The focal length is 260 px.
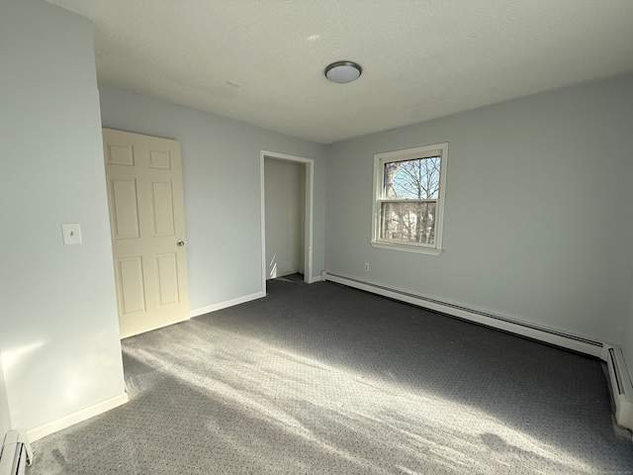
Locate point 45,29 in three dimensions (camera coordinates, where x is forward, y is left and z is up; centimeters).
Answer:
(139, 144, 111)

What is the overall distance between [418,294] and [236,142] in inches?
121

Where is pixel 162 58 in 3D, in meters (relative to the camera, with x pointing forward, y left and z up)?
(1.93, 1.13, 1.32)

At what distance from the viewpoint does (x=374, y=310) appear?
338cm

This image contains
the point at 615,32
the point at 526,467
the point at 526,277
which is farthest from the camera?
the point at 526,277

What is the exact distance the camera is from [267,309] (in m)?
3.39

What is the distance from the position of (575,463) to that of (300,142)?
4.09 meters

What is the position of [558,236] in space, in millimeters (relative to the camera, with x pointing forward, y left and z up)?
(2439, -2250, 14)

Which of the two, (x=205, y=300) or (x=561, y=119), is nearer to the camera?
(x=561, y=119)

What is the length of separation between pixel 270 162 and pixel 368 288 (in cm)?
270

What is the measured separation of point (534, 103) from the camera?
8.16ft

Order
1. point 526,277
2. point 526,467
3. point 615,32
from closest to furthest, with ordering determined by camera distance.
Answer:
point 526,467
point 615,32
point 526,277

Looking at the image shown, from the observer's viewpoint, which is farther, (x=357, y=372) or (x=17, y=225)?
(x=357, y=372)

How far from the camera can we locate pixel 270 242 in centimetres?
476

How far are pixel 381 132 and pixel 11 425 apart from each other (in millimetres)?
4236

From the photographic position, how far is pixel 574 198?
235 centimetres

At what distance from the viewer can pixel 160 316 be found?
2830 millimetres

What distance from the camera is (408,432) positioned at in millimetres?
1547

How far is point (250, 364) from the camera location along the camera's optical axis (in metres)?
2.21

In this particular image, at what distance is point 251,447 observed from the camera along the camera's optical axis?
1438 mm

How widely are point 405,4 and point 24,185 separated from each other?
2.22m

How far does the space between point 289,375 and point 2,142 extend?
7.21 ft

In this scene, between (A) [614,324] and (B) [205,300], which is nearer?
(A) [614,324]
